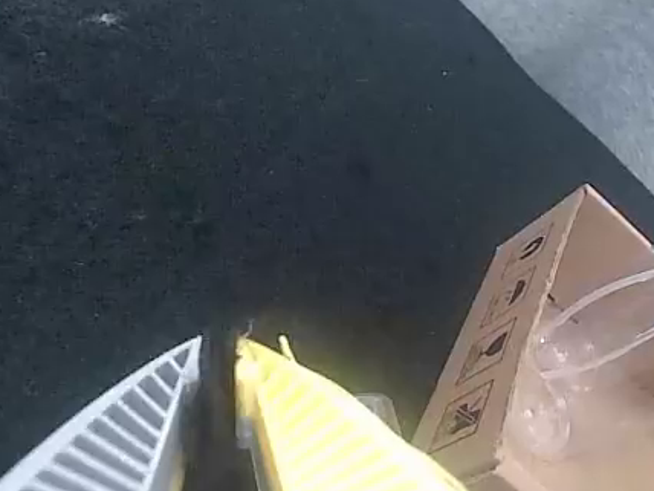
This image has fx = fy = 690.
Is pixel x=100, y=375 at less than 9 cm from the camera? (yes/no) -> No
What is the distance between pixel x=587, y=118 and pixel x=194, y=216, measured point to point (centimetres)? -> Around 34.0 cm
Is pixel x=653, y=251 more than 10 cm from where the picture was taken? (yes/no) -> Yes
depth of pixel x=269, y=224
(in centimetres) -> Around 25.6 cm
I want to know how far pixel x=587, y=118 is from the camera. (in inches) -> Around 19.1 in
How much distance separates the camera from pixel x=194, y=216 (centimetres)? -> Around 23.9 cm
